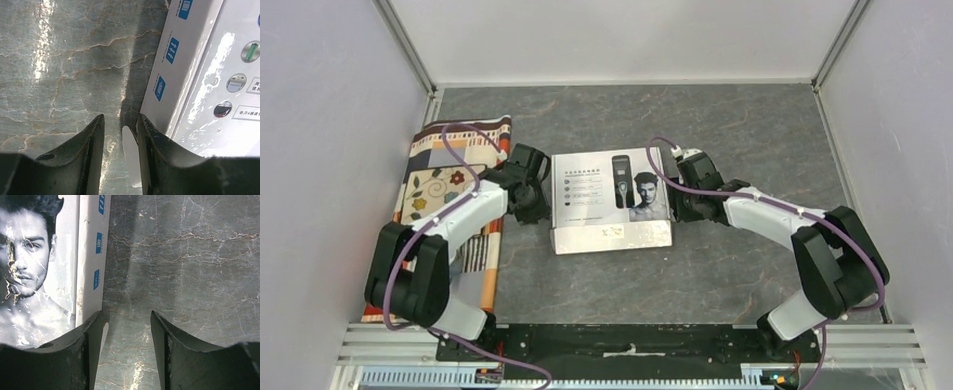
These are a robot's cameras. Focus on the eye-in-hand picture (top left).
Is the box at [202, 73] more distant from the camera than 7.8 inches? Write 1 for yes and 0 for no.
0

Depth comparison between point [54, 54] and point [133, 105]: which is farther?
point [133, 105]

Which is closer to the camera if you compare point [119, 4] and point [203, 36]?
point [203, 36]

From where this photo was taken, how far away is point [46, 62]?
6.2 inches

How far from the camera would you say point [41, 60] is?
6.1 inches

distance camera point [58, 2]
5.5 inches

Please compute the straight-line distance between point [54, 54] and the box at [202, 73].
4.4 inches

